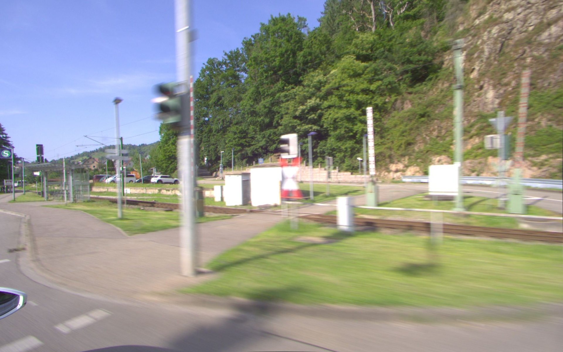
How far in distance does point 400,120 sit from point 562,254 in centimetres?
3569

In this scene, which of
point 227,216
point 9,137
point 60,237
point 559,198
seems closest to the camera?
point 60,237

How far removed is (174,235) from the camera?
8.81 meters

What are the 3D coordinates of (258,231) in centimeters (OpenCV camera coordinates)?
(-79, 163, 972)

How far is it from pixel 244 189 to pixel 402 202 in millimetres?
11483

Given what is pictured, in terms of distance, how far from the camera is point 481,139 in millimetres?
30882

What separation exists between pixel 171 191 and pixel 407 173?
29.0 meters

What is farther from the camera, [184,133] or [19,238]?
[19,238]

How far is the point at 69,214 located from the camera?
1352 centimetres

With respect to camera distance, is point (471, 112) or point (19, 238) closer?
point (19, 238)

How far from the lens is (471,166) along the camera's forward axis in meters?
29.6

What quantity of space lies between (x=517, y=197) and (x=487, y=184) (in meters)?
15.4

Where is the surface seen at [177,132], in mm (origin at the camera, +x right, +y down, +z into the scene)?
(-1748, -785, 4823)

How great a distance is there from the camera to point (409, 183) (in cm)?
3335

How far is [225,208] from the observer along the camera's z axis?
20938mm

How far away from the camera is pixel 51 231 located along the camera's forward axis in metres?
8.66

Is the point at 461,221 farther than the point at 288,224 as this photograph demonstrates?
Yes

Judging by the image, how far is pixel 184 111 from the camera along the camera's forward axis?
4613 mm

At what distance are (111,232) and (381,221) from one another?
33.9ft

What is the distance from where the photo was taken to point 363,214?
15243 mm

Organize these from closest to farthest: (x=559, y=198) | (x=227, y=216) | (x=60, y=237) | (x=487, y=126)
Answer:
1. (x=60, y=237)
2. (x=227, y=216)
3. (x=559, y=198)
4. (x=487, y=126)

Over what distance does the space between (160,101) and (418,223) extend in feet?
35.3

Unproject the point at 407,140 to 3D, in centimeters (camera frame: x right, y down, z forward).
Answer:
(1621, -503, 3722)
